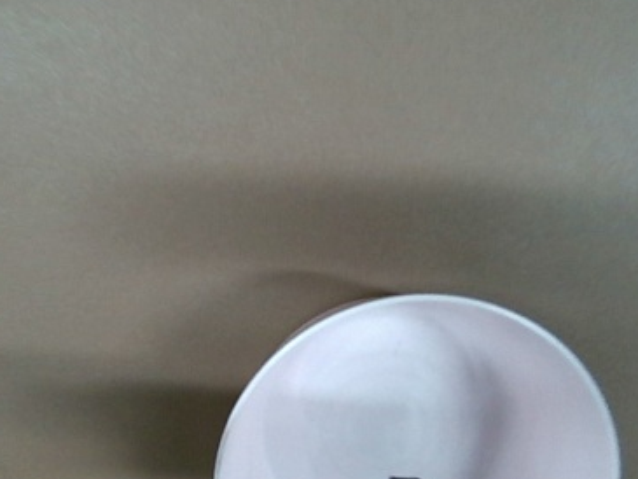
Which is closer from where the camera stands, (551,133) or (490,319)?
(490,319)

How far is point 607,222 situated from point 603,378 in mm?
56

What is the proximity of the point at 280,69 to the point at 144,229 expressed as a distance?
7.0 cm

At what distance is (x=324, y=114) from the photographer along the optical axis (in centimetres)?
22.7

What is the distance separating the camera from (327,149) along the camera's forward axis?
0.229 m

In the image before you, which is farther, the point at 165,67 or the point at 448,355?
the point at 448,355

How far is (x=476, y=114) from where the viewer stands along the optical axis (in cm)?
23.4

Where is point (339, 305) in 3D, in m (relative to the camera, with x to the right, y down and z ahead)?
(0.007, 0.023, 0.238)

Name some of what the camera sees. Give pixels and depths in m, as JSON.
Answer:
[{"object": "pink bowl", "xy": [420, 462], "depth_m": 0.248}]

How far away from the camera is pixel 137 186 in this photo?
8.74 inches

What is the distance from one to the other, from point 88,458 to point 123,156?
10.9cm

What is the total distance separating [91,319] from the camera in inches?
8.90

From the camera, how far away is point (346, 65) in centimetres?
22.6

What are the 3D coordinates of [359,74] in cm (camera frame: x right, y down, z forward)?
(1.2, -5.4, 22.7)

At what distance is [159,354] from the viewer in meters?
0.231

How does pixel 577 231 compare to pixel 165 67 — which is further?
pixel 577 231

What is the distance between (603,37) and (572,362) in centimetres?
10.9

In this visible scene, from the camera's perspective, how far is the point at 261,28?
0.220 metres
